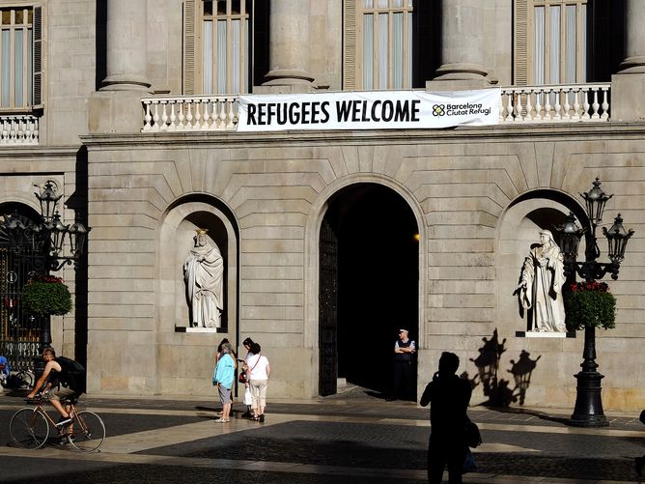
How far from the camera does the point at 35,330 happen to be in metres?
42.8

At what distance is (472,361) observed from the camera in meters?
36.7

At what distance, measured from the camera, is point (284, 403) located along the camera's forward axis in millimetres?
37051

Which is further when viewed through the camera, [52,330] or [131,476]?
[52,330]

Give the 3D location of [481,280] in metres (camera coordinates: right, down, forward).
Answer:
(4.15, 1.01, 36.74)

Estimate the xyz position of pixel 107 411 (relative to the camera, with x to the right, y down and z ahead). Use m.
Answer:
(-5.24, 4.12, 34.50)

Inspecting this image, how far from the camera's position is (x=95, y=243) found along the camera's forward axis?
39933 mm

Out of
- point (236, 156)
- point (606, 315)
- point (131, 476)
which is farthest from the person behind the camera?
point (236, 156)

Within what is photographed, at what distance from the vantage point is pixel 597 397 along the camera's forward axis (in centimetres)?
3214

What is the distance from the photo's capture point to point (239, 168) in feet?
127

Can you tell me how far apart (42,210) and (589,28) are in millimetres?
15906

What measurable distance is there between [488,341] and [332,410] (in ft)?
14.7

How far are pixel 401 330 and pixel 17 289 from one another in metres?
12.2

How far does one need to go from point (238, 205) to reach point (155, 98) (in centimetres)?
397

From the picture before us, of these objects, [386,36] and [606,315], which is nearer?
[606,315]

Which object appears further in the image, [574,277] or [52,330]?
[52,330]

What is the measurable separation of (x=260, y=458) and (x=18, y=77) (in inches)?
856

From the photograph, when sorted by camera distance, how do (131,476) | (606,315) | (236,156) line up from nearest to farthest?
(131,476), (606,315), (236,156)

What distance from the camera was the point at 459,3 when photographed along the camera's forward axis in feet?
123

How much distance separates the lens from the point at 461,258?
1453 inches

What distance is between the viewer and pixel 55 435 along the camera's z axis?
2820 cm

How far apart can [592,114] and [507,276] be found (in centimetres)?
485

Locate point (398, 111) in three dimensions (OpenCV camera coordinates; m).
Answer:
(2.01, -3.46, 37.44)
